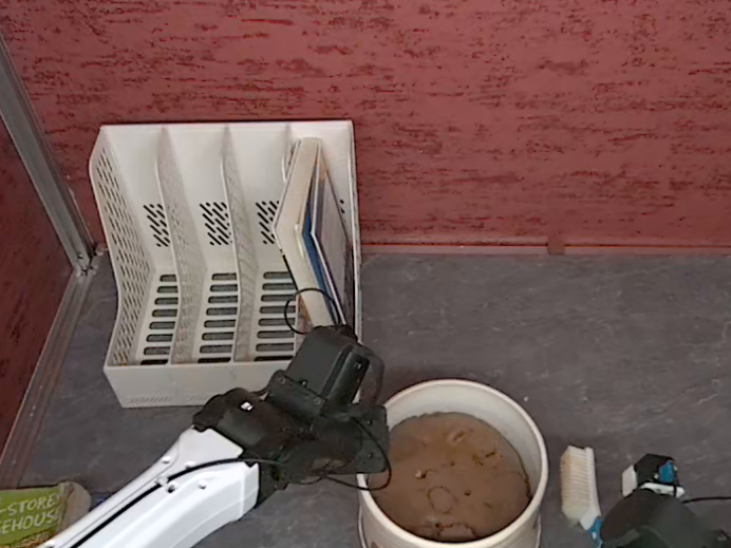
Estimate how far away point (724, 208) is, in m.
1.206
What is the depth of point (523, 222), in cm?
123.8
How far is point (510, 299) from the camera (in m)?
1.176
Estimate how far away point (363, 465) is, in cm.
73.7
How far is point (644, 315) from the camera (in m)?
1.162
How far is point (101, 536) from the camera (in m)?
0.478
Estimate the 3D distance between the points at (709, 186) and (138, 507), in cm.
98.6
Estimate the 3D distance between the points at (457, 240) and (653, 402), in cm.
41.4
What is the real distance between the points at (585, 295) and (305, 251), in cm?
47.4
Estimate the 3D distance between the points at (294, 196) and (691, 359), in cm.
61.0
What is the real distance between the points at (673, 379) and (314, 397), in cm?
64.5
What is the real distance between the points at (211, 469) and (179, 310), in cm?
54.2
